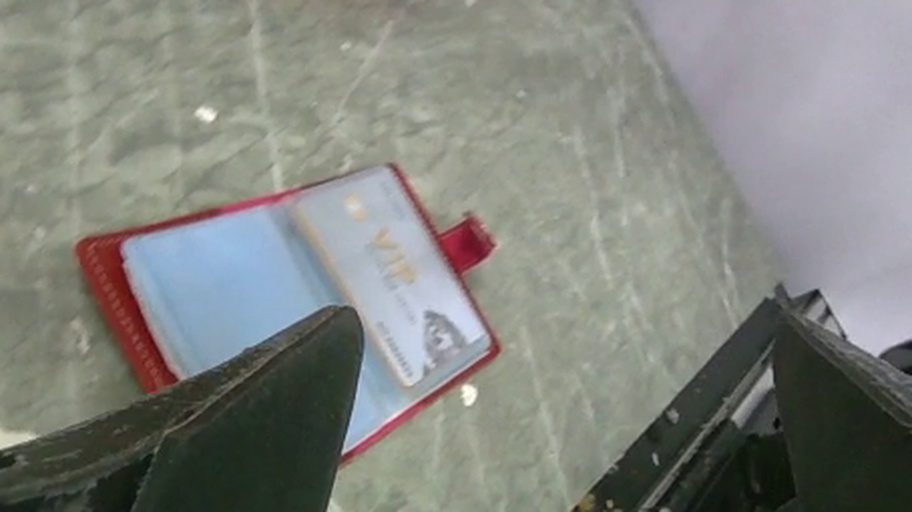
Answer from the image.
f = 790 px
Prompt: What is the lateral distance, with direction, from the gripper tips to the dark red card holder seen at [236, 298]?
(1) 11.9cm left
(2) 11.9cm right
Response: 1

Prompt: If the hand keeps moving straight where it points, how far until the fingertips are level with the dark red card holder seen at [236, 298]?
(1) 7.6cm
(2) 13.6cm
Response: 1

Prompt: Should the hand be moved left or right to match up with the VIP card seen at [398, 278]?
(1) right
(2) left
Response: 2

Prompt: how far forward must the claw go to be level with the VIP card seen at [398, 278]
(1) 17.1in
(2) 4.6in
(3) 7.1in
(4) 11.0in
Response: 2

